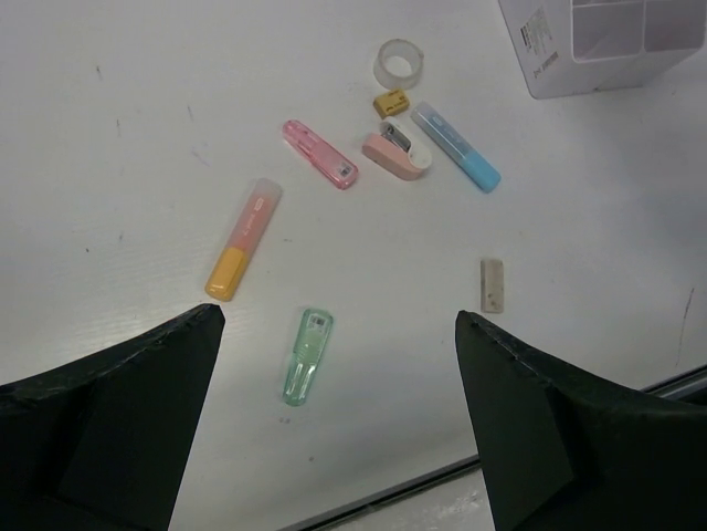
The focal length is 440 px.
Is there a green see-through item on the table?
Yes, a green see-through item is lying on the table.
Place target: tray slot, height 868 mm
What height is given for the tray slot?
868 mm
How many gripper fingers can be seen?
Two
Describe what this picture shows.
A dark two-fingered gripper is above a white table scattered with small stationery-like items, with part of a white container at the top right.
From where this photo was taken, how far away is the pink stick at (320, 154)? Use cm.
41.6 cm
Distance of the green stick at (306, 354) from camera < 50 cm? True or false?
True
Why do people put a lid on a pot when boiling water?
A lid keeps the heat in, so the water boils sooner.
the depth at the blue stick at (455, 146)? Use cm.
44.9 cm
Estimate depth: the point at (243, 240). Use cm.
38.1 cm
